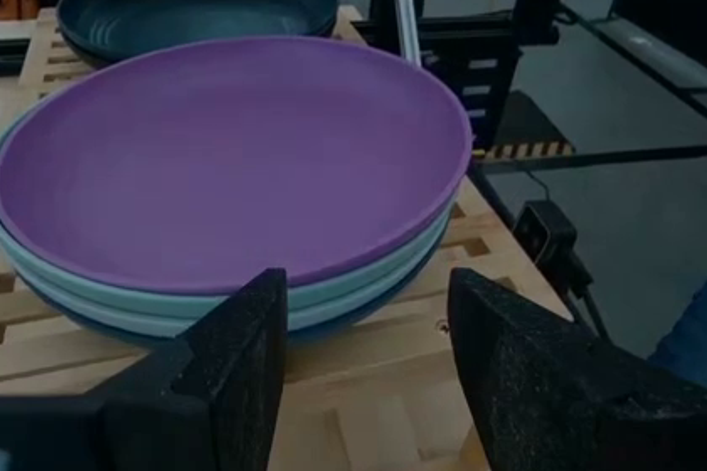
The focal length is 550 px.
sideways and up-down TCP shift to the mint green plate at <179, 306>:
5 cm left, 3 cm down
lateral correction for the purple plate at <239, 157>:
5 cm left
fingertip advance needed to reach the mint green plate at <179, 306>:
5 cm
gripper advance to level with the purple plate at <239, 157>:
17 cm
